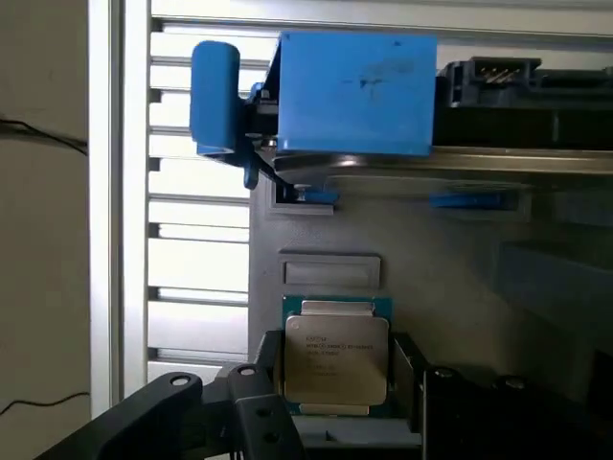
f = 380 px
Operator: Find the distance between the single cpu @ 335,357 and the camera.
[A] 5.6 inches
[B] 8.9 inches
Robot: A
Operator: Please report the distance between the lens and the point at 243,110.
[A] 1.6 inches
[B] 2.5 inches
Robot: B
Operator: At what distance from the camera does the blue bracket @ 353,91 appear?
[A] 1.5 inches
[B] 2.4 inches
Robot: B
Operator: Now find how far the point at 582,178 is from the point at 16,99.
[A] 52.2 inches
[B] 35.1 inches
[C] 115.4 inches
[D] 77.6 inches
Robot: A
